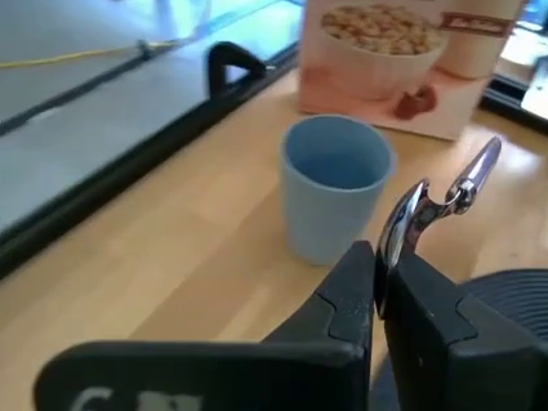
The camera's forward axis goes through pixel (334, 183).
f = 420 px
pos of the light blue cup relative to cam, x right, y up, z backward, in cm 0.2, 2.3, -32.2
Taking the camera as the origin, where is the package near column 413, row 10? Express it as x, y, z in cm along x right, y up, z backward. 7.3, 16.2, -39.2
